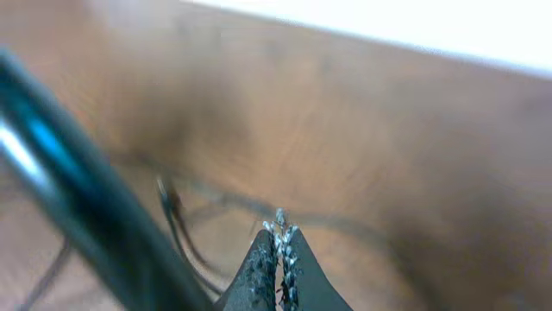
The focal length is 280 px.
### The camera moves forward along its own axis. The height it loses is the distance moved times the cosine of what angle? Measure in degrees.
33 degrees

